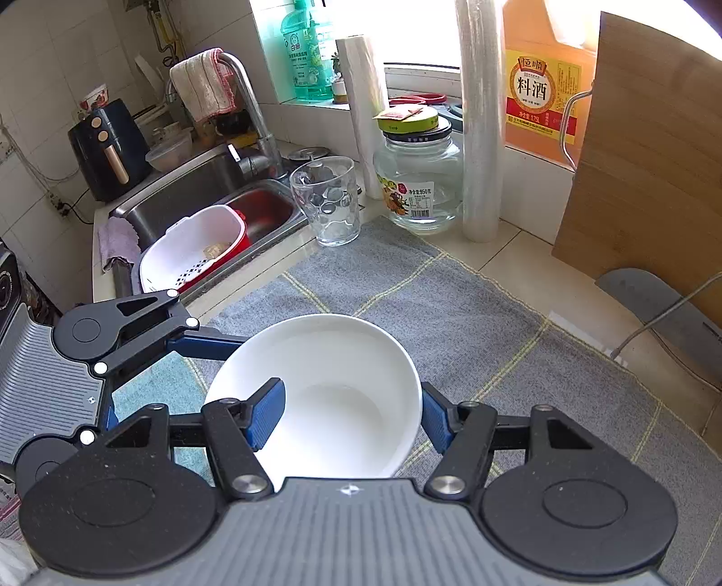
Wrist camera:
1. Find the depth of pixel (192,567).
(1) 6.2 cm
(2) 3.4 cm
(2) 3.4 cm
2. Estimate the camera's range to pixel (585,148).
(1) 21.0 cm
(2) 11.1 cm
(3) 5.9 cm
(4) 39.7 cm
(1) 21.0 cm
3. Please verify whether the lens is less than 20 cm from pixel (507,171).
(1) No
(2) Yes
(1) No
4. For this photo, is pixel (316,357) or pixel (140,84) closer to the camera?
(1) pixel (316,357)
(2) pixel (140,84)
(1) pixel (316,357)
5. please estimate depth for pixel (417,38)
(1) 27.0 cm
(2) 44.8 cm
(2) 44.8 cm
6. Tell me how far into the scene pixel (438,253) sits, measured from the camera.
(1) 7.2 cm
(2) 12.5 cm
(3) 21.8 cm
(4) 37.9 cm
(4) 37.9 cm
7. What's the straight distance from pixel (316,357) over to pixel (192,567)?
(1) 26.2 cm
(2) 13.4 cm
(2) 13.4 cm
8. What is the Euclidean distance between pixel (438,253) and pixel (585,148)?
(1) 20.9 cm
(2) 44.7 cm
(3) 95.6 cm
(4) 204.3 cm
(1) 20.9 cm
